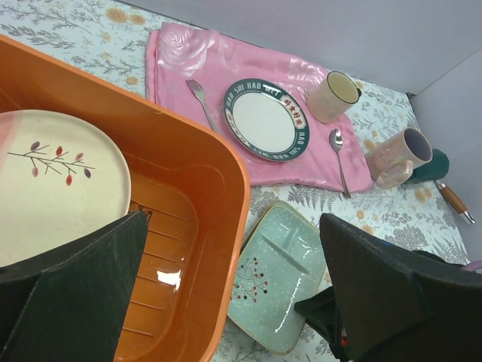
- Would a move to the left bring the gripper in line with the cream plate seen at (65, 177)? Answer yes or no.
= yes
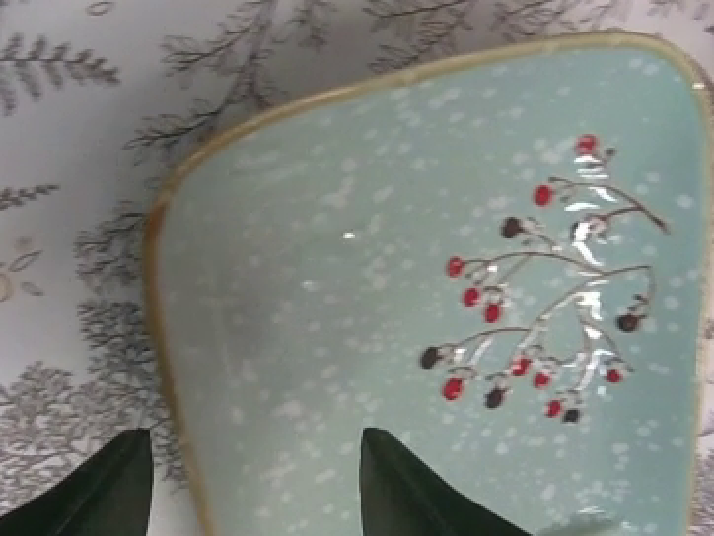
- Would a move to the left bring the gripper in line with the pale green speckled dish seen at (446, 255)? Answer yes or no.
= no
